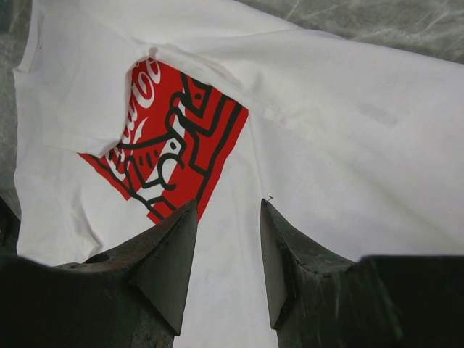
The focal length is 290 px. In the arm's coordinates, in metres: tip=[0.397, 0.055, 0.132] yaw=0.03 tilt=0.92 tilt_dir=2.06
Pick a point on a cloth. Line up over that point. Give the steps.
Cloth: pixel (156, 105)
Where the gripper would land: (298, 185)
Gap right in the image ≈ -0.169 m
Gap up in the image ≈ 0.081 m
Image right, in the arm's axes = (cos(yaw), sin(yaw)) = (cos(0.03), sin(0.03)) = (1.000, 0.030)
Image up, in the arm's axes = (-sin(yaw), cos(yaw)) = (-0.030, 1.000)
Move = gap right × image right + gap up × image up = -0.169 × (1.000, 0.030) + 0.081 × (-0.030, 1.000) = (-0.171, 0.076) m
Goal = tip + move = (0.397, 0.055) + (-0.171, 0.076) = (0.226, 0.131) m
Distance to move = √((-0.171)² + 0.076²) = 0.187 m
Lined up before moving (within 0.02 m)? 0.187 ≥ 0.02, so no
